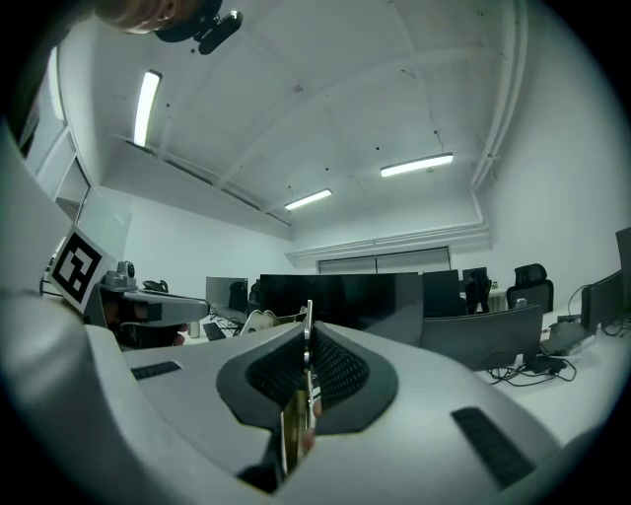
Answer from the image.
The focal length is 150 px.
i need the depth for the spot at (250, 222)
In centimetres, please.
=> 406.6 centimetres
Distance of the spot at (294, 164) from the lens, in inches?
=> 112.2 inches
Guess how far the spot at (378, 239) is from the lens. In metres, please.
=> 3.153 metres
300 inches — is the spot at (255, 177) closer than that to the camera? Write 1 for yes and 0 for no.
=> 1
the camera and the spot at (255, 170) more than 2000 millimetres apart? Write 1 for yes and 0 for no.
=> 1
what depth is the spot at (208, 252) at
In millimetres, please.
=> 2920 millimetres
